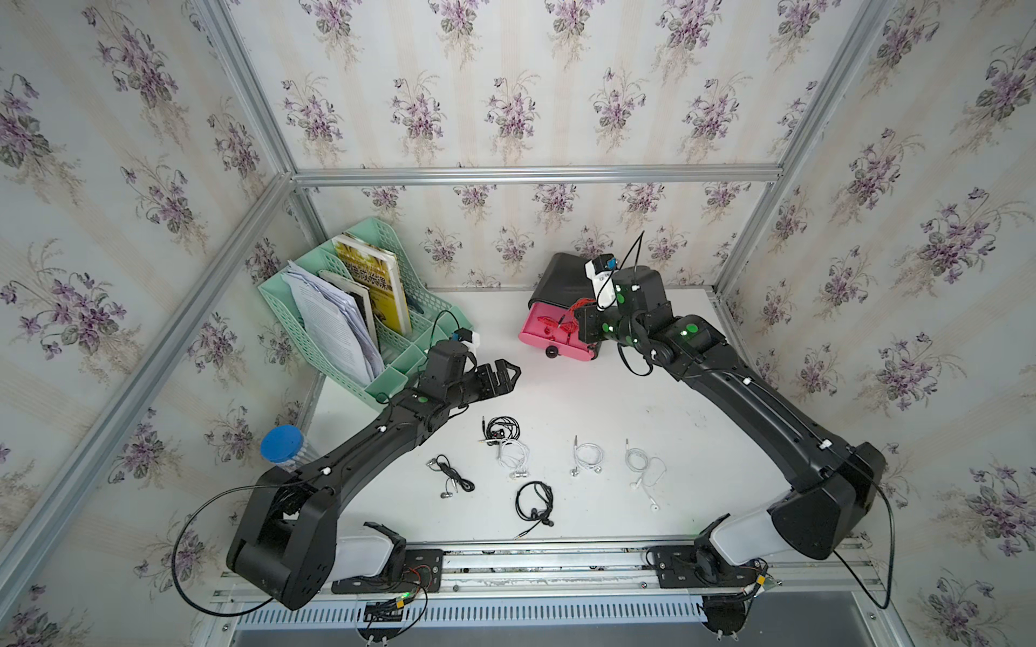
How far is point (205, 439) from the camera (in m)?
0.729
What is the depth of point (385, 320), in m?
1.068
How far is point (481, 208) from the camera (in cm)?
106.9
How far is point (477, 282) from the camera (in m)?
1.252
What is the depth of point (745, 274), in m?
1.163
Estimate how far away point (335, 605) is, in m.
0.719
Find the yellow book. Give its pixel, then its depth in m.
(376, 268), 0.933 m
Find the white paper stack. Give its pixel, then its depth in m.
(330, 314), 0.848 m
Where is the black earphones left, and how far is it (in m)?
(441, 462), 0.878 m
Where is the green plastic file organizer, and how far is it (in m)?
(432, 328), 1.027 m
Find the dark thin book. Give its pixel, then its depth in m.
(359, 293), 0.930 m
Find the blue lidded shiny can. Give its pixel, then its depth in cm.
(279, 441), 71.6 cm
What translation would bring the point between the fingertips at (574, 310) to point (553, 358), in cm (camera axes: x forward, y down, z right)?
15.1, 10.4, -2.9
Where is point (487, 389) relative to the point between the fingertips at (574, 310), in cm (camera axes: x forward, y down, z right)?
-1.9, 15.0, -16.8
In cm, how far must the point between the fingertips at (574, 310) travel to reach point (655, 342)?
24.7
